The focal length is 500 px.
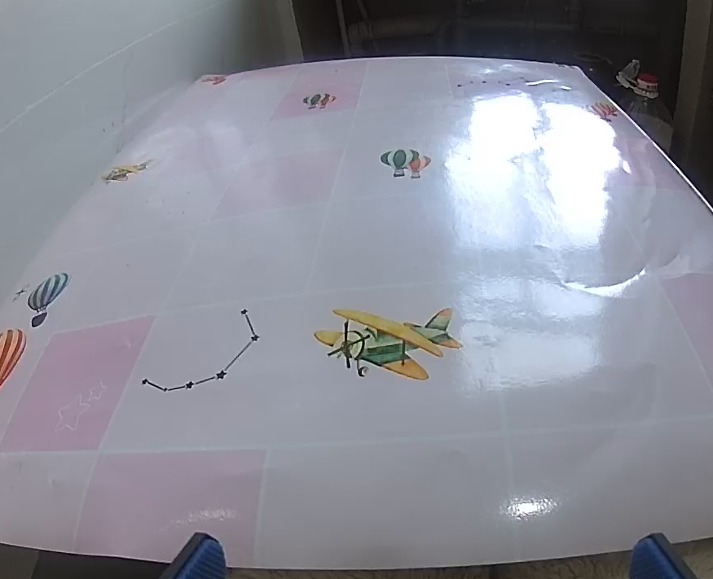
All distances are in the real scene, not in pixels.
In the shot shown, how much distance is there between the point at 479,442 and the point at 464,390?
27 millimetres

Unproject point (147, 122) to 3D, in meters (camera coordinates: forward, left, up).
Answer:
(0.647, 0.296, 0.248)

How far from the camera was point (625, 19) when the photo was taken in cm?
123.3

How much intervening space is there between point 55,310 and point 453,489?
31.6 centimetres

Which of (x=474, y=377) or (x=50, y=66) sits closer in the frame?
(x=474, y=377)

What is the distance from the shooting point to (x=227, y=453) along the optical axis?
0.207 m

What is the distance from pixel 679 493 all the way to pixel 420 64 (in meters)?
0.593

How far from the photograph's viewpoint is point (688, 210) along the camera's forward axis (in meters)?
0.293

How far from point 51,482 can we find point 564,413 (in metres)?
0.252

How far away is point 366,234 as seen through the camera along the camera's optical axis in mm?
314

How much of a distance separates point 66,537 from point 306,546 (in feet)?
0.402

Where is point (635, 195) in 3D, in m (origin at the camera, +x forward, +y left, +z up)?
(0.313, -0.191, 0.076)

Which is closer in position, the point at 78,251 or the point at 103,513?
the point at 103,513

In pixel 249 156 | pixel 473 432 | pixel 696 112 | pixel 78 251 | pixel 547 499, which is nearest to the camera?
pixel 547 499

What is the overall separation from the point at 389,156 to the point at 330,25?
1.360 m

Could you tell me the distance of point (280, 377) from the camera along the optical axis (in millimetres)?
235

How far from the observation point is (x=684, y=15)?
901 millimetres

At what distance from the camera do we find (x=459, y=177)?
354 mm

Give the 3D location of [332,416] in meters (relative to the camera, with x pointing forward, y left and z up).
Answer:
(0.211, 0.011, -0.054)

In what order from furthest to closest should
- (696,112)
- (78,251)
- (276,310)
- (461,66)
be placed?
(696,112) → (461,66) → (78,251) → (276,310)

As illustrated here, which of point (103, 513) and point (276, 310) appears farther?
point (276, 310)

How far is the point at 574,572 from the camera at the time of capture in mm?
162

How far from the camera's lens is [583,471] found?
169 millimetres
